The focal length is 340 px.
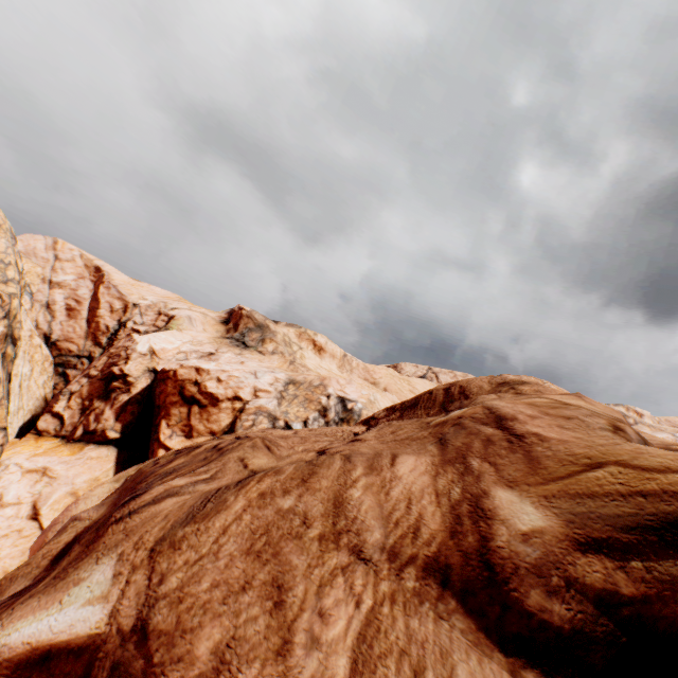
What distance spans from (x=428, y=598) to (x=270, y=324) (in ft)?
123

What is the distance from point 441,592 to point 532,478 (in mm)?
2435

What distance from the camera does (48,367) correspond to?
3225 cm

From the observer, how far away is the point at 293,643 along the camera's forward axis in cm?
394

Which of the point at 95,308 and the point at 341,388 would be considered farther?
the point at 95,308

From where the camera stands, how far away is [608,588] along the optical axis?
4.09 m

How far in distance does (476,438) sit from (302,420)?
19.2 metres

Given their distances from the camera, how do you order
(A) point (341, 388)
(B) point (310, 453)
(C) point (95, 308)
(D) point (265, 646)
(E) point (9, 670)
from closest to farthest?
(D) point (265, 646)
(E) point (9, 670)
(B) point (310, 453)
(A) point (341, 388)
(C) point (95, 308)

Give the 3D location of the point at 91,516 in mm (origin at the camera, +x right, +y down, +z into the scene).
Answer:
(-7394, 5304, 10133)

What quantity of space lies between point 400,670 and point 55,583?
5187mm

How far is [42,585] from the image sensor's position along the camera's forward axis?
5.28 m

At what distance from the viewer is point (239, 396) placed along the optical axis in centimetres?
2556

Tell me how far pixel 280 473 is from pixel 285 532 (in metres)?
1.23

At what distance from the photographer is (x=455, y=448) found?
704 cm

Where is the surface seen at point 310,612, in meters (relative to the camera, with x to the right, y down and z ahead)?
(-0.35, 3.43, 4.25)

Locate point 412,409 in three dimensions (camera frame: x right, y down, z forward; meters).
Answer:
(3.01, 2.88, 13.85)

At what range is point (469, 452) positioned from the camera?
22.2 ft

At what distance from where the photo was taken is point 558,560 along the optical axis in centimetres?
432

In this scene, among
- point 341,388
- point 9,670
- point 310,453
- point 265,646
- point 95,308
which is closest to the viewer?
point 265,646

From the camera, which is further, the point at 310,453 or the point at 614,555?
the point at 310,453

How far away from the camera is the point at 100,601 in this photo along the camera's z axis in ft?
14.9

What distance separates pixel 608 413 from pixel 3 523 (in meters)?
29.9

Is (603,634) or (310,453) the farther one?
(310,453)
